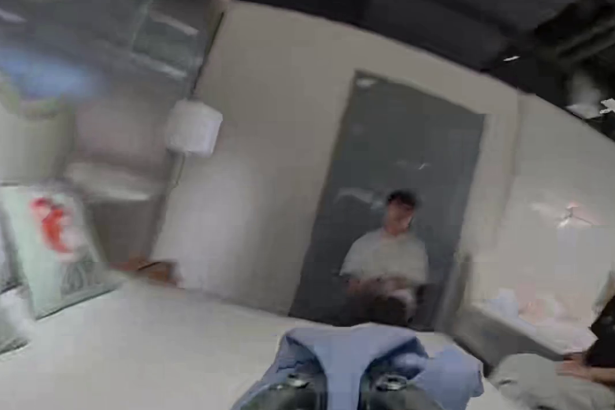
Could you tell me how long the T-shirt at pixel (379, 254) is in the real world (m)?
~0.50 m
